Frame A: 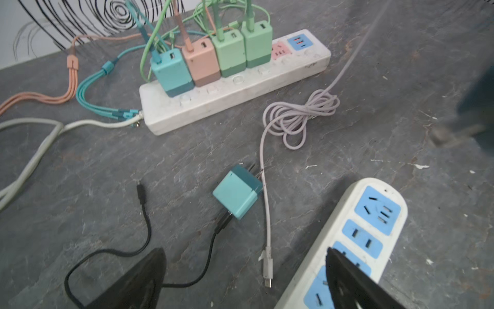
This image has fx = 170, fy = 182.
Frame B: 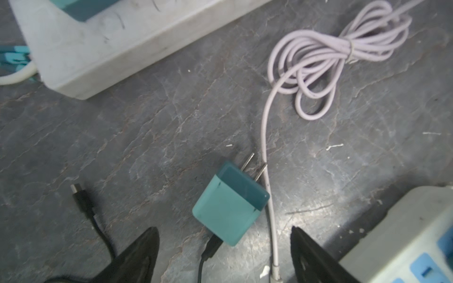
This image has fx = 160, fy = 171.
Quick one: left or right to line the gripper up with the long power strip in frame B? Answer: left
